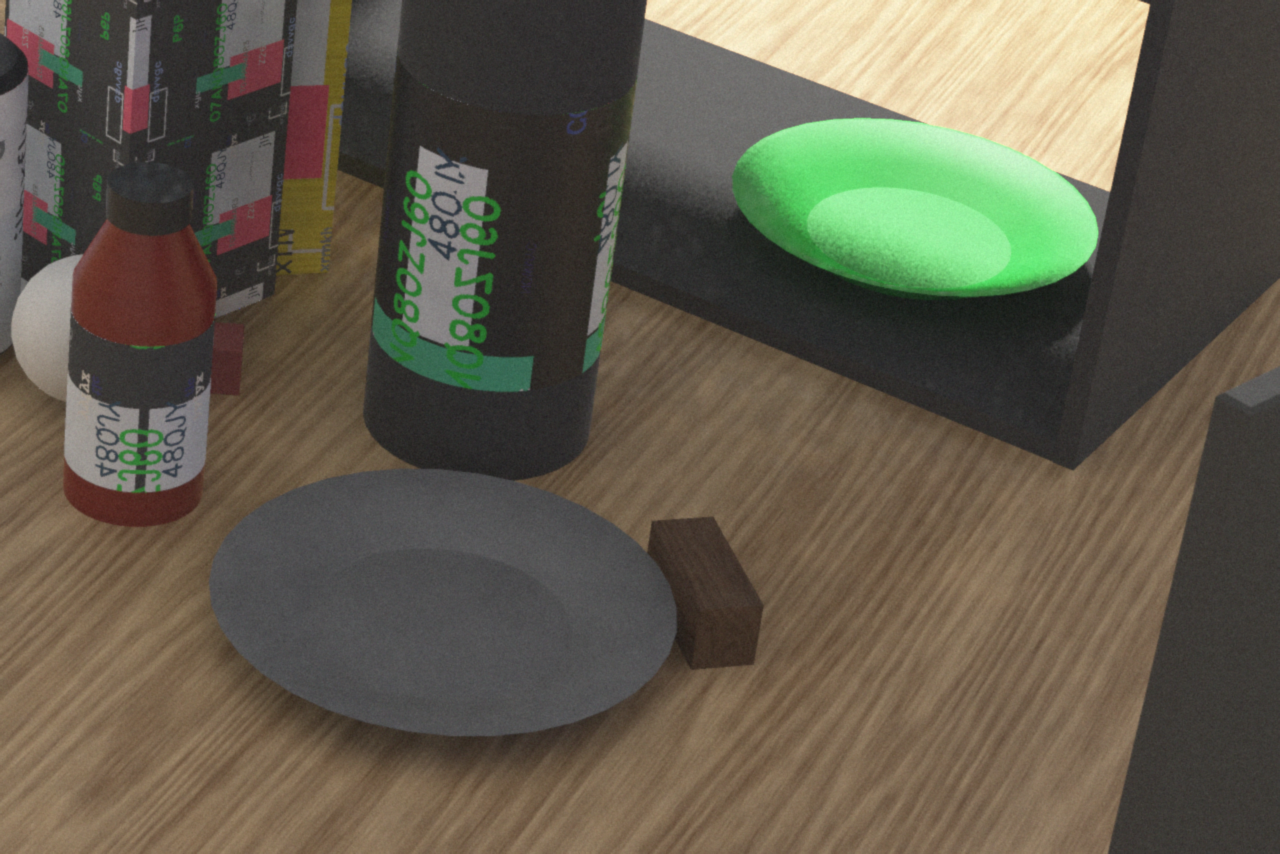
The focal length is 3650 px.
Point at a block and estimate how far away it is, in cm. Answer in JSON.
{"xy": [707, 593], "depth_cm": 128.0}
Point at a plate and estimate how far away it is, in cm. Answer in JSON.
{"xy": [914, 208], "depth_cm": 157.7}
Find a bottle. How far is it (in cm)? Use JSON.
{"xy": [140, 355], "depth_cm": 128.1}
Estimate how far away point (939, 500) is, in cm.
140.0
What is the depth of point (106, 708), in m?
1.224
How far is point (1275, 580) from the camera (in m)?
0.686
